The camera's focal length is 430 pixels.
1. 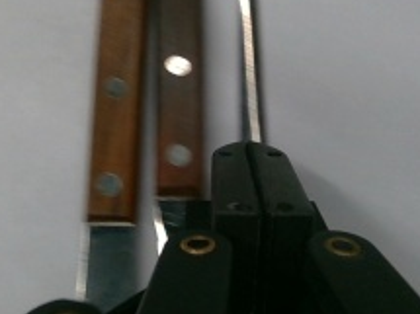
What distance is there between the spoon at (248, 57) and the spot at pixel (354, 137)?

Roughly 1.6 inches.

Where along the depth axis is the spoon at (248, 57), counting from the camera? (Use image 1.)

Roughly 5.2 inches.

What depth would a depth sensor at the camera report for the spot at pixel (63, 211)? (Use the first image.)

Roughly 4.6 inches.

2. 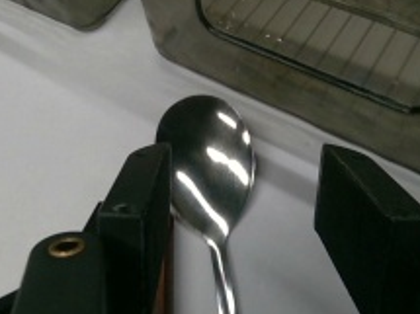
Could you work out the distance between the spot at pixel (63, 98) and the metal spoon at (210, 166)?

Roughly 3.2 inches.

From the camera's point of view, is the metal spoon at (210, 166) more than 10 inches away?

No.

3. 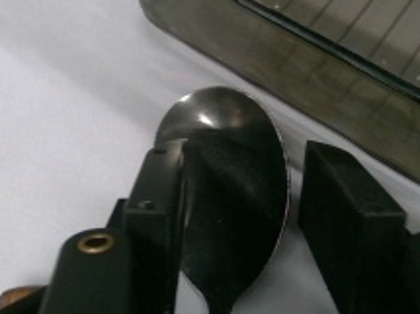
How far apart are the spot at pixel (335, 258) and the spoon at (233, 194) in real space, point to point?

Roughly 0.9 inches.

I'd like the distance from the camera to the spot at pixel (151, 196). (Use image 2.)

Roughly 3.0 inches.

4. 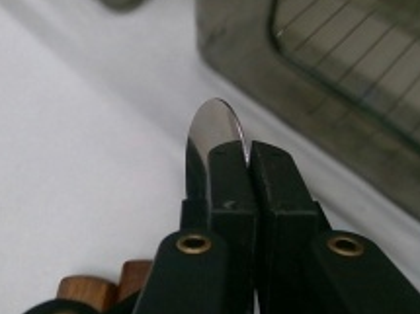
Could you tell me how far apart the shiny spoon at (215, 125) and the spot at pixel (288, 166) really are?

Roughly 1.4 inches.

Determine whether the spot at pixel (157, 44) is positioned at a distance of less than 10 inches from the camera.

Yes.

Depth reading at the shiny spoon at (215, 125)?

Roughly 4.8 inches.

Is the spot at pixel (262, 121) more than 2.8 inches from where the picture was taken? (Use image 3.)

Yes.

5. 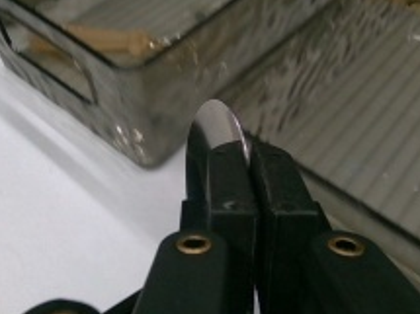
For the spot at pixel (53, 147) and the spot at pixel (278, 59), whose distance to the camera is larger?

The spot at pixel (53, 147).

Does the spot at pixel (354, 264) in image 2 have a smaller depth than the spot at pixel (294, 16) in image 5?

Yes.

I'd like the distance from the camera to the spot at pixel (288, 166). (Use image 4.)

Roughly 3.5 inches.

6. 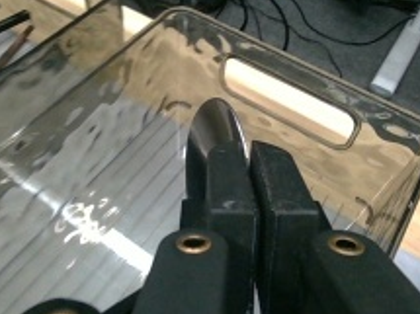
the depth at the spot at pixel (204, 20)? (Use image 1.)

Roughly 5.4 inches.

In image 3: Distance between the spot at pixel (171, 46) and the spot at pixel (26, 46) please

Roughly 1.9 inches.

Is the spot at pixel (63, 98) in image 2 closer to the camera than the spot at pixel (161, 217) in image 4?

No.

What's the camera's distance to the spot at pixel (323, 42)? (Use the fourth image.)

Roughly 4.2 inches.

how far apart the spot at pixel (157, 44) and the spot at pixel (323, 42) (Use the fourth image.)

Roughly 3.2 inches.

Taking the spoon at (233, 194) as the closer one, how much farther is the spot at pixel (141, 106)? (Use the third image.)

Roughly 1.4 inches.

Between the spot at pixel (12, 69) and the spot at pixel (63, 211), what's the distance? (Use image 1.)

Roughly 1.9 inches.

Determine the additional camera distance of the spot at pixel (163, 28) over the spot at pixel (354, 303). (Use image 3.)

Roughly 2.5 inches.

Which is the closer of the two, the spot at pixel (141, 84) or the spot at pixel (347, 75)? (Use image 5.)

The spot at pixel (141, 84).

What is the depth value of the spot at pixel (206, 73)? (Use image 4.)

Roughly 6.3 inches.

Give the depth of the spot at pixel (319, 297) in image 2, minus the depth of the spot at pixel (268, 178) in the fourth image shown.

2.0 inches.

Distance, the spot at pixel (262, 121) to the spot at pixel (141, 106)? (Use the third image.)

Roughly 1.8 inches.

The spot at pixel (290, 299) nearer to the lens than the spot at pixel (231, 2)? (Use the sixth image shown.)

Yes.

